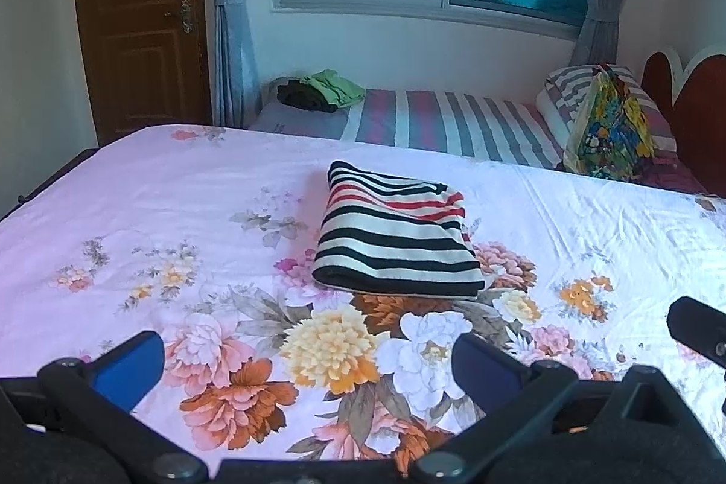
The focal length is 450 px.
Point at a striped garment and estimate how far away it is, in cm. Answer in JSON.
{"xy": [393, 234], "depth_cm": 57.8}
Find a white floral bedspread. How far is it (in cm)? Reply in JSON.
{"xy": [185, 231], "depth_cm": 66.9}
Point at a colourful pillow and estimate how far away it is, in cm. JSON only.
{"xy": [611, 141], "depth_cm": 140.8}
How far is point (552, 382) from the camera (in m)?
0.085
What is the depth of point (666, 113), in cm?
156.6
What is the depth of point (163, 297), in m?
0.545
